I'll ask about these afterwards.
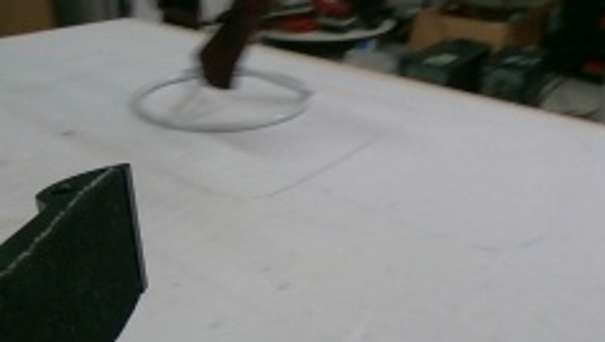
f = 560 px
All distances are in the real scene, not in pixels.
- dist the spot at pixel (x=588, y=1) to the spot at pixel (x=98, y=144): 253 cm
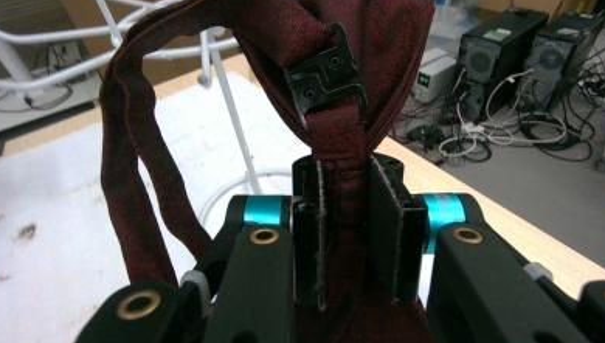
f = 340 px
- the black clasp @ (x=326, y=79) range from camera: 9 cm
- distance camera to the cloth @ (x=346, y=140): 9 cm
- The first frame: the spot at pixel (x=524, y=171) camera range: 33 cm
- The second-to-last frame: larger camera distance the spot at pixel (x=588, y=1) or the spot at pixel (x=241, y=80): the spot at pixel (x=588, y=1)
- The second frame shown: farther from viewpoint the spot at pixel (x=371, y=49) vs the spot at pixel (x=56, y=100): the spot at pixel (x=56, y=100)
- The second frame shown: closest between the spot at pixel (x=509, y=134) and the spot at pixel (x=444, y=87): the spot at pixel (x=509, y=134)
